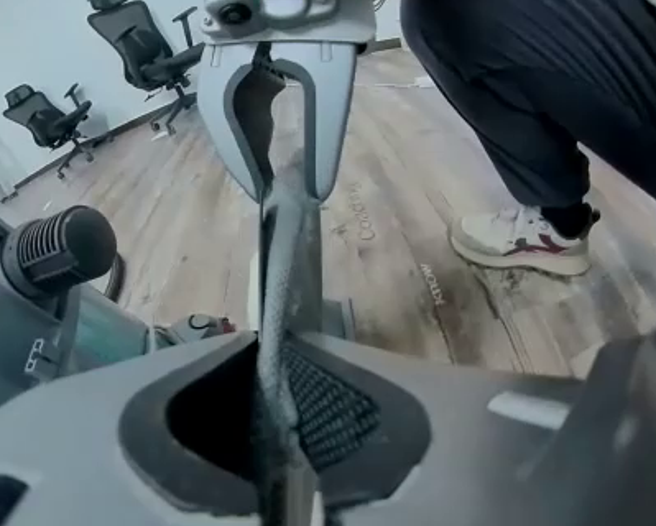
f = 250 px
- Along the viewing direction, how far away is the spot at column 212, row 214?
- Around 715 mm.
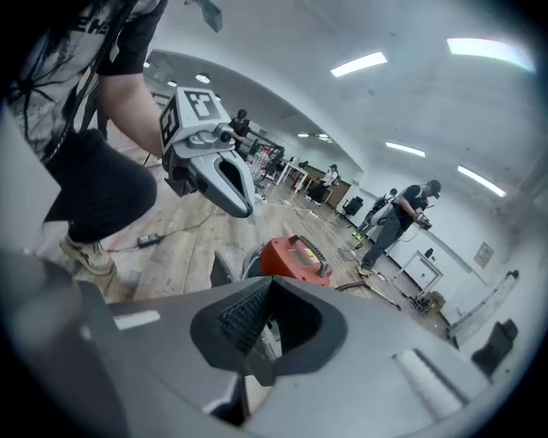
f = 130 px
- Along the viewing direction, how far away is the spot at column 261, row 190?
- Around 2358 mm.
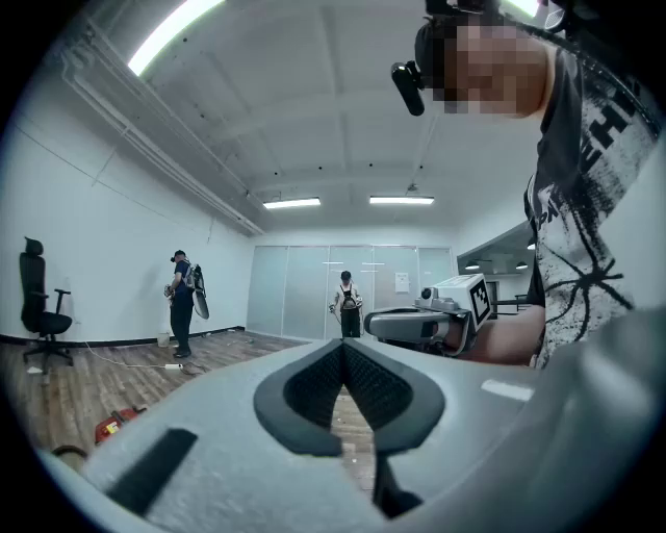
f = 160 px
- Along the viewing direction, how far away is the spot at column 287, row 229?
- Around 4446 mm.
